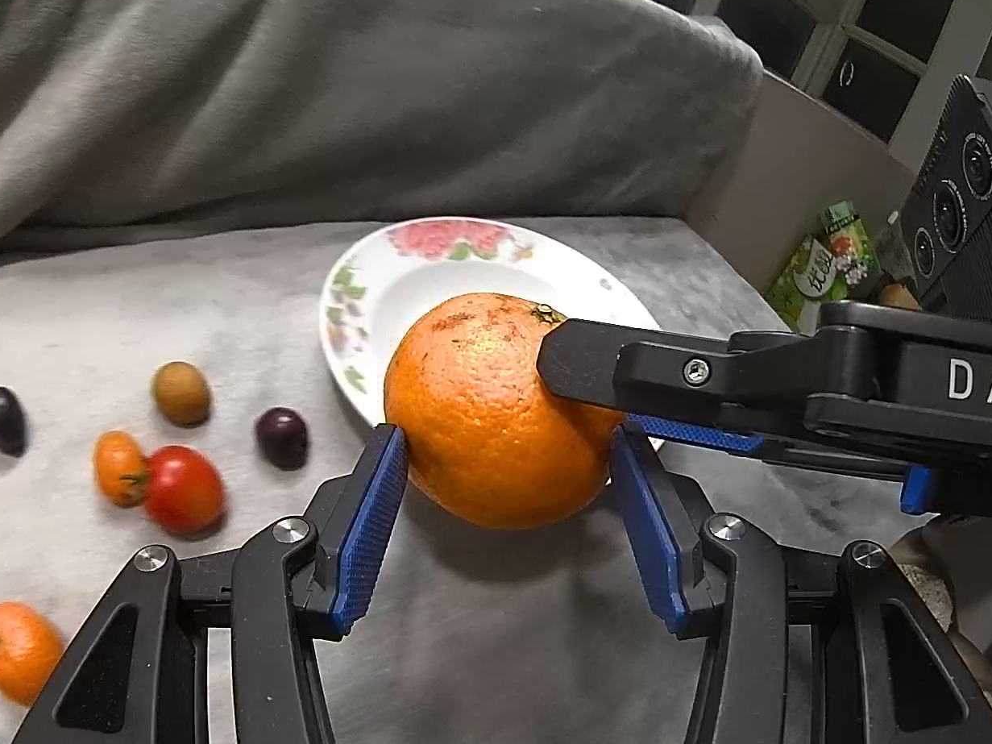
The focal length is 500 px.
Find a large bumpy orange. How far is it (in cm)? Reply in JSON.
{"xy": [503, 452], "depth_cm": 11.2}
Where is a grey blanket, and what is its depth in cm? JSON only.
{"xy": [163, 63], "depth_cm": 17.9}
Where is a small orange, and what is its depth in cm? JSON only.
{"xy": [118, 459], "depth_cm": 13.2}
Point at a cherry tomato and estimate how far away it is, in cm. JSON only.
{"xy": [185, 488], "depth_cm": 13.2}
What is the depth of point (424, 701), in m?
0.121
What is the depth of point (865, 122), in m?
1.434
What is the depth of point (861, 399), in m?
0.054
